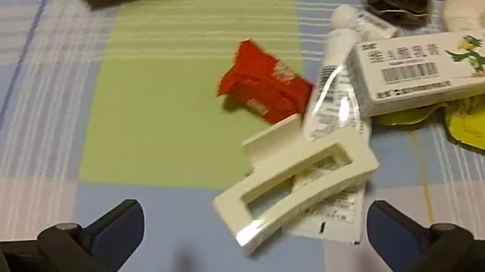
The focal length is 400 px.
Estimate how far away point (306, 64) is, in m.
0.28
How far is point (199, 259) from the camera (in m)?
0.21
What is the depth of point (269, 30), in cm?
29.9
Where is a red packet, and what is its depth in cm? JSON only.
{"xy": [262, 81], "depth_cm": 24.0}
